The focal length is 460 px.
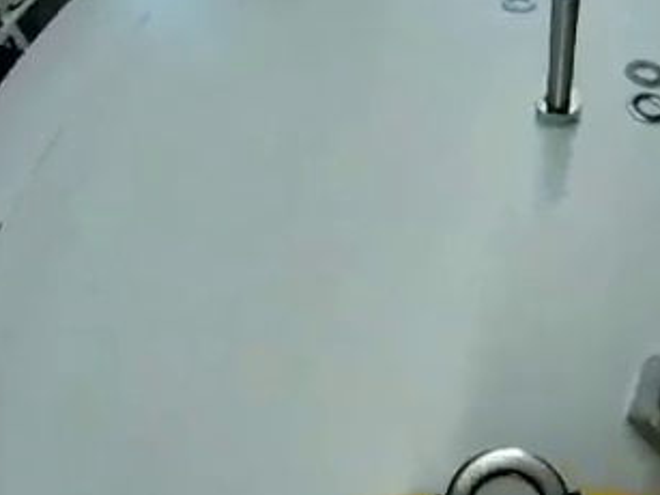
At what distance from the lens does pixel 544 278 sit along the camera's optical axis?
13.6cm

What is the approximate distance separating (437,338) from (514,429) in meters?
0.038

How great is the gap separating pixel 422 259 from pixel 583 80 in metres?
0.113

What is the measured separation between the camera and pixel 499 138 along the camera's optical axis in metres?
0.170

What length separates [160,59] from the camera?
1.099ft

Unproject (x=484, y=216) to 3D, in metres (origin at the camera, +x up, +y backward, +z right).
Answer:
(0.012, -0.155, 0.055)

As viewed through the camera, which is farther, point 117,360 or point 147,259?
point 147,259

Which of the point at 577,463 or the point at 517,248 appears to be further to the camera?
the point at 517,248

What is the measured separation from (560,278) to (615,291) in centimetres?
1.9

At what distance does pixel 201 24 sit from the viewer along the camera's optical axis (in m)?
0.341

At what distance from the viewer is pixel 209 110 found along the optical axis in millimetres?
257

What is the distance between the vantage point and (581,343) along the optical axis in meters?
0.121

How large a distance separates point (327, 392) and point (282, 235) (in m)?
0.068

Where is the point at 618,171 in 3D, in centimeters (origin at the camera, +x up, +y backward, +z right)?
(3.2, -14.4, 10.5)

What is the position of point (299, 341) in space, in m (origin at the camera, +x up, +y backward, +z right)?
(-0.032, -0.159, -0.012)

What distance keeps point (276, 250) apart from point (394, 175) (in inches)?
2.19

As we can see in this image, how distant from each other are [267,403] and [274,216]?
77mm

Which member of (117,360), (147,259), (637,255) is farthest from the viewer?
(147,259)

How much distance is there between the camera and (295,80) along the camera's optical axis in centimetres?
23.9

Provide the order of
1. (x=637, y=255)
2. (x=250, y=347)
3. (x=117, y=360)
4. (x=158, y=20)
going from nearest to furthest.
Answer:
1. (x=637, y=255)
2. (x=250, y=347)
3. (x=117, y=360)
4. (x=158, y=20)

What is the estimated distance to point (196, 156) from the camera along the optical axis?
23.8 centimetres

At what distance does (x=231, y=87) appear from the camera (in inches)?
10.32
